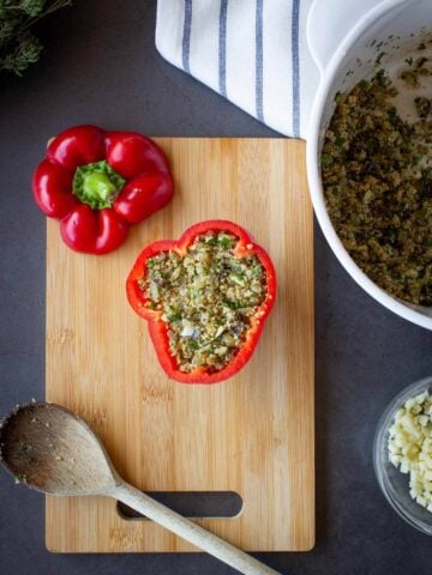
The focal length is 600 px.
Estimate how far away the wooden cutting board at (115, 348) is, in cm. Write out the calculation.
Edge pixels: (180, 137), (180, 551)
Real span ≈ 28.7 cm
Span in pixels = 551 - 137 = 414 px
Depth = focal length × real span / span in pixels = 600 × 28.7 / 414 = 41.6 cm
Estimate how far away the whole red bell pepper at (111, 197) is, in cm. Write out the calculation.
Edge pixels: (32, 188), (174, 188)
Real span ≈ 9.5 cm
Span in pixels = 174 - 32 = 142 px
Depth = focal length × real span / span in pixels = 600 × 9.5 / 142 = 40.1 cm
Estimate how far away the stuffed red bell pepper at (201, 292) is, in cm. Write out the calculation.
Edge pixels: (201, 222), (200, 384)
Real span ≈ 10.2 cm
Span in pixels = √((201 - 200)² + (384 - 222)²) = 162 px
Depth = focal length × real span / span in pixels = 600 × 10.2 / 162 = 37.8 cm
